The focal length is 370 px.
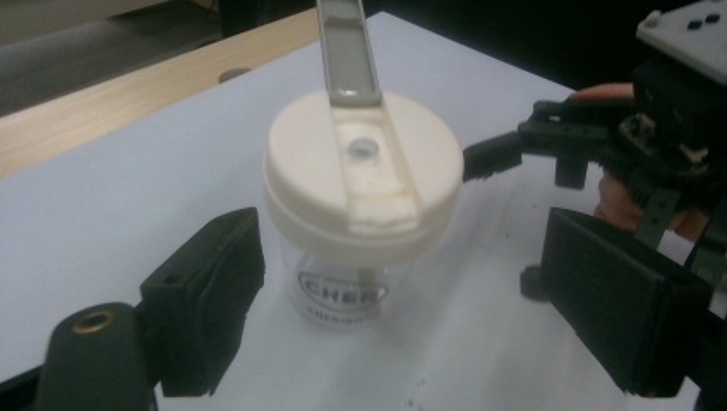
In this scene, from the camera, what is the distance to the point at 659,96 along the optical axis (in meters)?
0.161

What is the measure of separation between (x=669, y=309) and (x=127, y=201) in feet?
0.941

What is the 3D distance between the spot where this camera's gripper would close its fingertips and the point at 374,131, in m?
0.055

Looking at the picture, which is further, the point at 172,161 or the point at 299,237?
the point at 172,161

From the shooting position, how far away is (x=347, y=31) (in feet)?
0.641

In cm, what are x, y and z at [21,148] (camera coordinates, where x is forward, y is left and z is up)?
(29.8, 27.6, 4.7)

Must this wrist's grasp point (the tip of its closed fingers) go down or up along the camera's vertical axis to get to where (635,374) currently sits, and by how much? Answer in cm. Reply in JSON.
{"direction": "down", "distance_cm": 2.4}

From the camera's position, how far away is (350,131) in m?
0.151

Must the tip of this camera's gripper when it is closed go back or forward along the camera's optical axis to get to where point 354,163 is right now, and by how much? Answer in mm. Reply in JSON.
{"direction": "forward", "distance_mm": 25}

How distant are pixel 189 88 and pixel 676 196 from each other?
0.404m

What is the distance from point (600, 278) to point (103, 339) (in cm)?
9.1

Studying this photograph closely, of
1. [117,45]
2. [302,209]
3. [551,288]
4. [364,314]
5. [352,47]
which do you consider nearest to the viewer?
[551,288]

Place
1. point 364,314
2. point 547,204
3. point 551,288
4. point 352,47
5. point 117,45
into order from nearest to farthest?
point 551,288, point 352,47, point 364,314, point 547,204, point 117,45

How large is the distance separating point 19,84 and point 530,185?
5.662 feet

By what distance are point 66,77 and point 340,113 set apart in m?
1.691

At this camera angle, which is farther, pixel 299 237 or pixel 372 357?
pixel 372 357

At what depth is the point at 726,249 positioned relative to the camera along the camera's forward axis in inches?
5.67

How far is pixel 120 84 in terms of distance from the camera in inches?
14.55

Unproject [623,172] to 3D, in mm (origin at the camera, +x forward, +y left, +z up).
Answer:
(193, -136, 18)

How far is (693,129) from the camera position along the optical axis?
0.152 meters

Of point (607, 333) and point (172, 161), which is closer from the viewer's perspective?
point (607, 333)

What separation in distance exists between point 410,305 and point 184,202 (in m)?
0.170

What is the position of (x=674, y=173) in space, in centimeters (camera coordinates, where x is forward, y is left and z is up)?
(16.7, -14.1, 1.5)

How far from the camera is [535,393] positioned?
0.677 feet

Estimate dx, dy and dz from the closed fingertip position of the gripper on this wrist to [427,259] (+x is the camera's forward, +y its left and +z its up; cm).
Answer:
(14.2, -3.4, -2.9)

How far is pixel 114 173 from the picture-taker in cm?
26.7

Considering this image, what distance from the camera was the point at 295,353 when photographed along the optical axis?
20.3 centimetres
